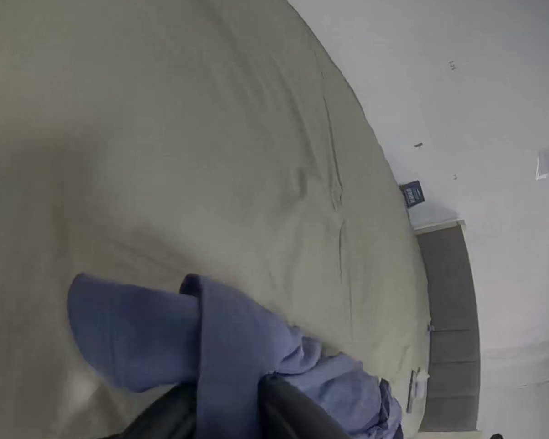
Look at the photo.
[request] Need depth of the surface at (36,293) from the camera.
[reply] approx. 78 millimeters
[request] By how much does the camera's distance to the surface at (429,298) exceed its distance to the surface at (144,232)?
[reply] approx. 1037 millimeters
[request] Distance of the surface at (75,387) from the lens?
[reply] approx. 77 millimeters
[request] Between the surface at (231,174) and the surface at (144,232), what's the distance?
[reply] approx. 92 millimeters
